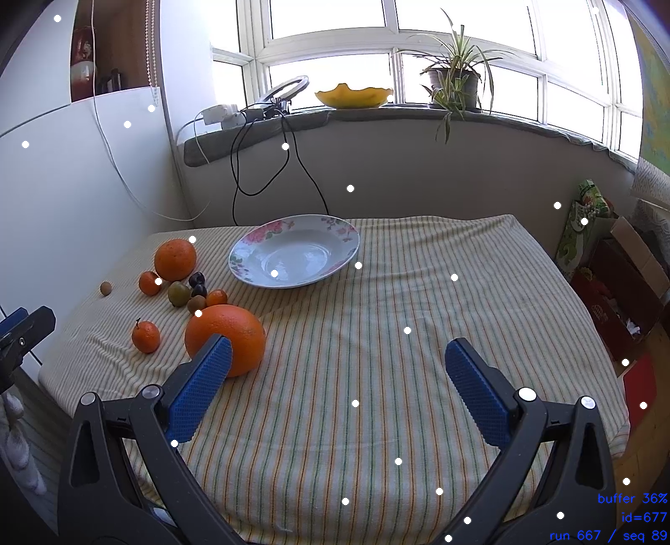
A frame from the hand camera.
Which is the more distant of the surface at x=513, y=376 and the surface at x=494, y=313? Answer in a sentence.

When the surface at x=513, y=376 and the surface at x=494, y=313 are compared by camera distance, the farther is the surface at x=494, y=313.

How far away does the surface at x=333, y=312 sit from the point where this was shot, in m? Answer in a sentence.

The surface at x=333, y=312 lies at roughly 0.267 m from the camera.

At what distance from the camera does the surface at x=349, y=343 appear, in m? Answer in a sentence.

From where the picture was taken, the surface at x=349, y=343 is about 0.229 m away.

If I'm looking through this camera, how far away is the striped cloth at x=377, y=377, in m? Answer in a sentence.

The striped cloth at x=377, y=377 appears at a camera distance of 0.196 m.

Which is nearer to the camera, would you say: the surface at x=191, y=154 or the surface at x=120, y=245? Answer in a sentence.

When the surface at x=191, y=154 and the surface at x=120, y=245 are compared by distance to the camera, the closer is the surface at x=120, y=245.

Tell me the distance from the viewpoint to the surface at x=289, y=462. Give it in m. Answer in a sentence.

As far as I can tell, the surface at x=289, y=462 is 0.140 m from the camera.

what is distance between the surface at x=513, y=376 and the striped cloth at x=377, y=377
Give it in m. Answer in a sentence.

The surface at x=513, y=376 and the striped cloth at x=377, y=377 sit about 0.123 m from each other.

